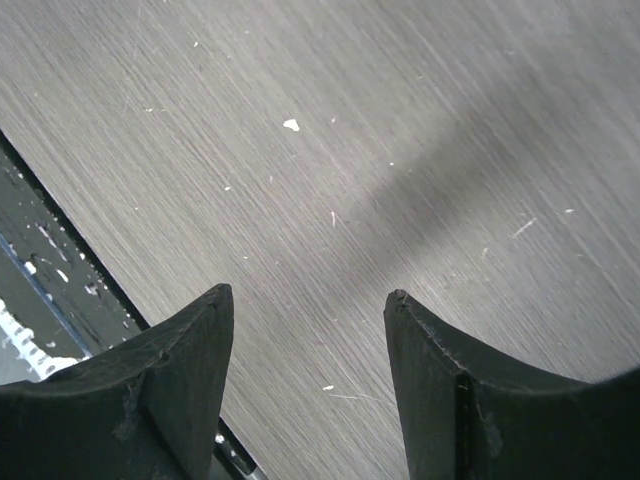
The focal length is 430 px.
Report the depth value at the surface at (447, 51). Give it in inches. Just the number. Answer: 9.5
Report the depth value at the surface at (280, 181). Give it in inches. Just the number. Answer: 11.2
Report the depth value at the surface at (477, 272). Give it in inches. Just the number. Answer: 10.4
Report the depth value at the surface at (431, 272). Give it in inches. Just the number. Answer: 10.7
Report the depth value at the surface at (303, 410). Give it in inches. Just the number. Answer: 12.6
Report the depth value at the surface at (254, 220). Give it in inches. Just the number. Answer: 11.7
